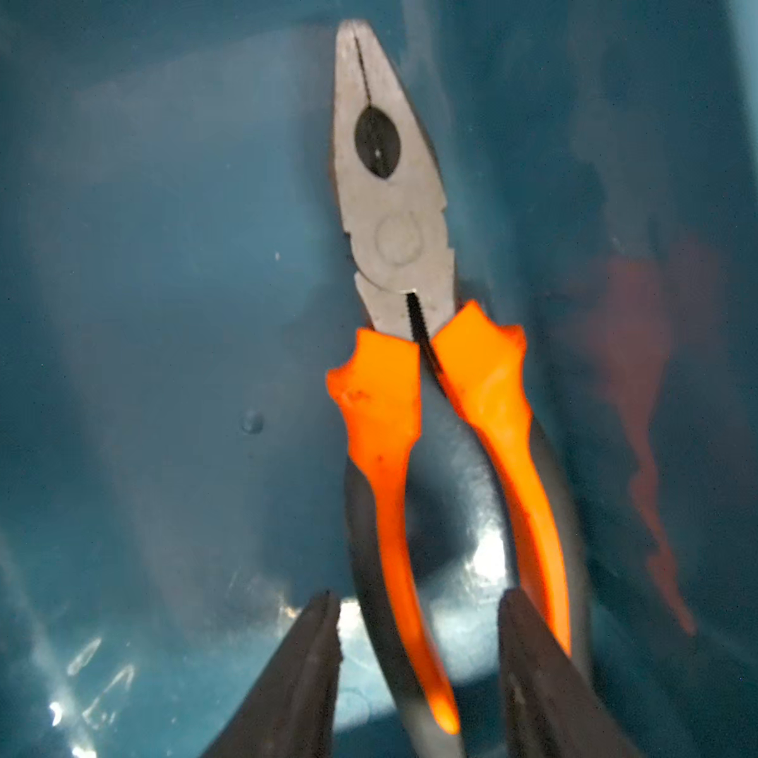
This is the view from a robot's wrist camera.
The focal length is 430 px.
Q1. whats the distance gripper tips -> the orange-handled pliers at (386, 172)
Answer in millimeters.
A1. ~90 mm

